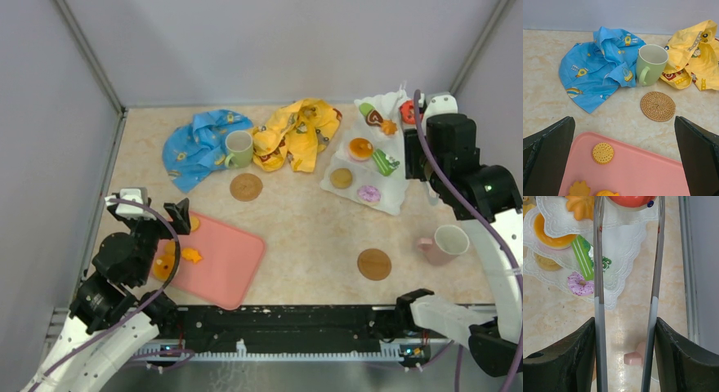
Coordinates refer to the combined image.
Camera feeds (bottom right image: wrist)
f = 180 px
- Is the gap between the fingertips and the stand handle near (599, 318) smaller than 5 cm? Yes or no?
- yes
